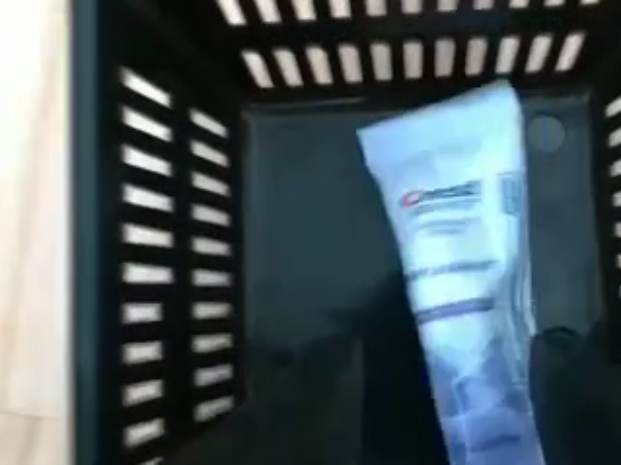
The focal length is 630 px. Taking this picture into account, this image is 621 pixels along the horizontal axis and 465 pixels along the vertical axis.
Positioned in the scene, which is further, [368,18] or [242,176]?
[242,176]

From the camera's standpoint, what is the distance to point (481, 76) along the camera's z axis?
0.472 ft

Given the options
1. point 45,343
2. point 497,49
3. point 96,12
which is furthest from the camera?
point 45,343

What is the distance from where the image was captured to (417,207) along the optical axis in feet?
0.427

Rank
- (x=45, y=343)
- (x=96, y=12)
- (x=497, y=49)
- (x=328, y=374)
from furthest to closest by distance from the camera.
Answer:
(x=45, y=343) → (x=497, y=49) → (x=96, y=12) → (x=328, y=374)

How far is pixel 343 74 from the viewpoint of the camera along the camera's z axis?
144mm

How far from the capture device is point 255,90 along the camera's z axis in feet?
0.491

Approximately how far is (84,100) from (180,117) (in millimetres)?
26

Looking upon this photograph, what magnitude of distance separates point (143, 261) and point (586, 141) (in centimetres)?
10.2

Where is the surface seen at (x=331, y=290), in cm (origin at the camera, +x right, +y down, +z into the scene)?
(0.5, 1.4, 14.9)

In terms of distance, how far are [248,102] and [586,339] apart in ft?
0.317

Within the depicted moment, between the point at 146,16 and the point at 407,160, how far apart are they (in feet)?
0.187

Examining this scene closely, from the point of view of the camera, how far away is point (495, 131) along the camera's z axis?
5.07 inches

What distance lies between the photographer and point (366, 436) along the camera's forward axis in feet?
0.470

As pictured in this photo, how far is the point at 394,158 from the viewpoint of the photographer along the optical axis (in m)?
0.135

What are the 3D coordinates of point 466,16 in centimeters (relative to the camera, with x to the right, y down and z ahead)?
(3.1, -4.3, 12.3)

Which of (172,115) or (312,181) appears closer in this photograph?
(172,115)

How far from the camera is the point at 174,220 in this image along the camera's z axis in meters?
0.127

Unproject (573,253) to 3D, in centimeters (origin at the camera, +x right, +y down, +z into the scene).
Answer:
(6.1, 0.5, 14.1)

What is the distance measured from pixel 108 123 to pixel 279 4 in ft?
0.126

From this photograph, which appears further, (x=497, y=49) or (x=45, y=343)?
(x=45, y=343)

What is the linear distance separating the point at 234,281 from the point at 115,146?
4.7 cm

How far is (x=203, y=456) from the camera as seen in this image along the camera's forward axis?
67 millimetres
